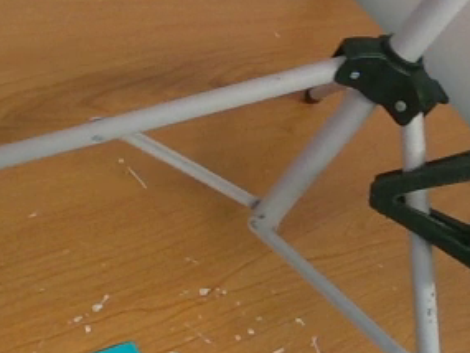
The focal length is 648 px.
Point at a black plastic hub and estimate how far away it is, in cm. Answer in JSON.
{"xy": [388, 78], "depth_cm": 35.0}
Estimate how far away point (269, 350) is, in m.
0.46
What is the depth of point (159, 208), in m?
0.50
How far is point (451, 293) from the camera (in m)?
0.59
